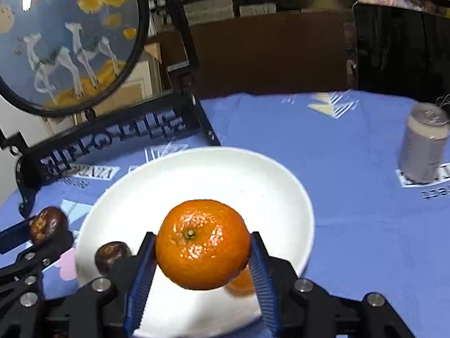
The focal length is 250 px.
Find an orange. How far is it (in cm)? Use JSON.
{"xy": [204, 239], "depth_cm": 10.2}
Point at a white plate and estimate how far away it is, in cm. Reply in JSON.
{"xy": [275, 206], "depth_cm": 26.9}
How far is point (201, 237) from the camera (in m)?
0.103
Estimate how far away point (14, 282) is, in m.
0.102
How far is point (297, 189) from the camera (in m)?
0.251
